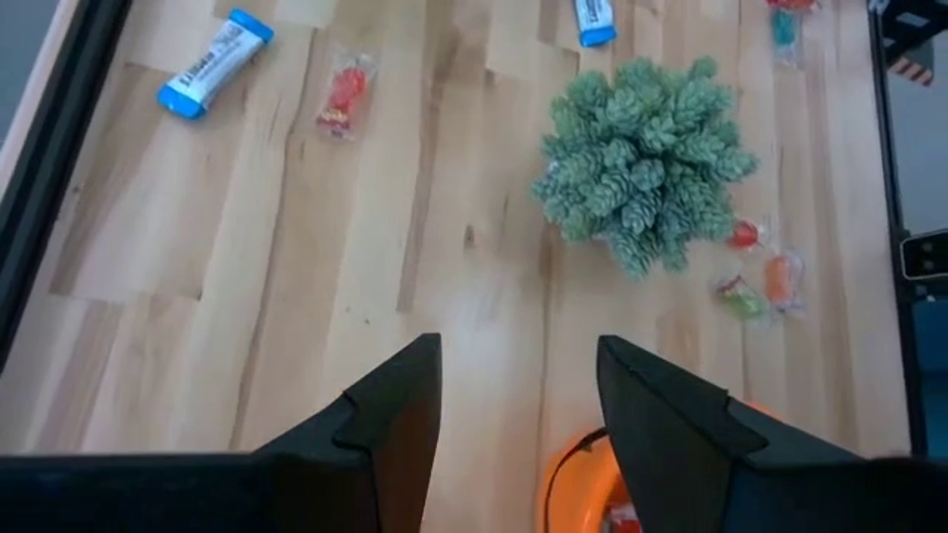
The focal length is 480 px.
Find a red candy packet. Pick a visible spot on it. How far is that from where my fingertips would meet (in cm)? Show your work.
Where the fingertips would meet: pixel (522, 355), depth: about 11.0 cm
Red candy packet: pixel (353, 65), depth: about 38.6 cm
Forward = object depth - fingertip depth = 38.6 - 11.0 = 27.6 cm
Right of the fingertips: about -11.1 cm
Down from the fingertips: about -18.5 cm
Distance = sqrt(forward^2 + right^2 + down^2) = sqrt(27.6^2 + (-11.1)^2 + (-18.5)^2) = 35.0 cm
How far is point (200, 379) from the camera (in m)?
0.313
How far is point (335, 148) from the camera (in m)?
0.368
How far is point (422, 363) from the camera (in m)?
0.087
